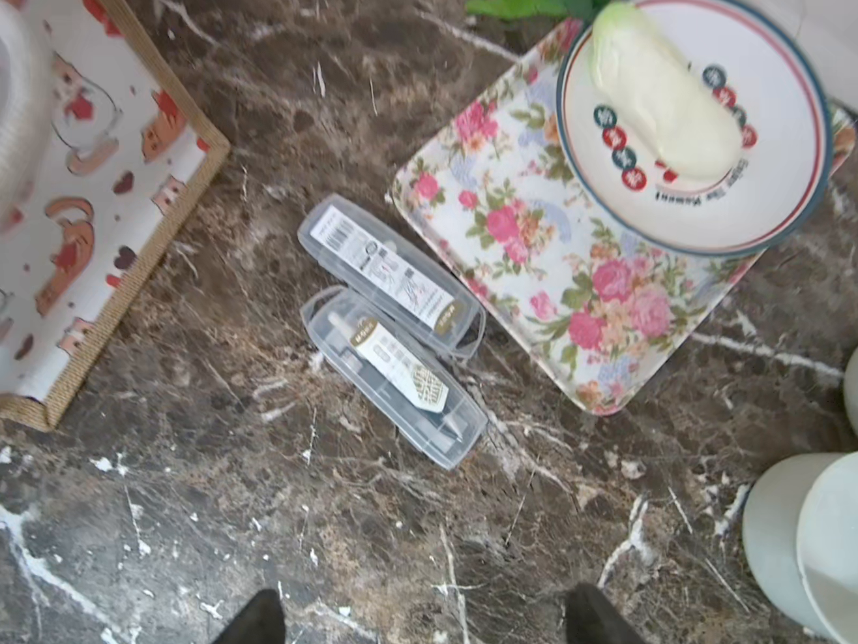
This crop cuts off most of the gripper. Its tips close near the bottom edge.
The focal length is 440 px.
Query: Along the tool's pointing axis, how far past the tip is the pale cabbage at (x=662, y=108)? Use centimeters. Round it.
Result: ~26 centimeters
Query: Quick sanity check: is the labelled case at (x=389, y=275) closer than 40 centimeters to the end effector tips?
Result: yes
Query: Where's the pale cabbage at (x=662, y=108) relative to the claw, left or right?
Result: right
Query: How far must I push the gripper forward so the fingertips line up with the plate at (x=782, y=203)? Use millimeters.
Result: ~259 millimeters
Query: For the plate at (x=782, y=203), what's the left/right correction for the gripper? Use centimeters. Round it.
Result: right 25 centimeters
